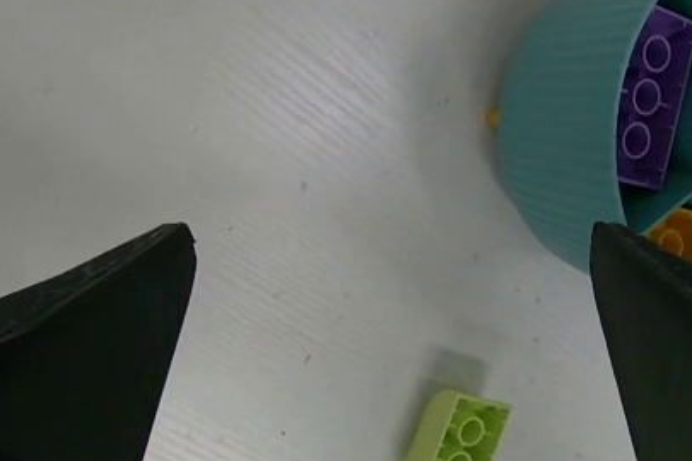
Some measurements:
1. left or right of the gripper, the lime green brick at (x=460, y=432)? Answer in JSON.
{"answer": "right"}
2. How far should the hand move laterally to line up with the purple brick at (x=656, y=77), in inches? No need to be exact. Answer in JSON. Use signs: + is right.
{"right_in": 4}
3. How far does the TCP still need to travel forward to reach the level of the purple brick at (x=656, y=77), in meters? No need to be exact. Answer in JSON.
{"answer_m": 0.10}
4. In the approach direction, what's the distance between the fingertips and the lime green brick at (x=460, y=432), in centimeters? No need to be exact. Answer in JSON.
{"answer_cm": 1}
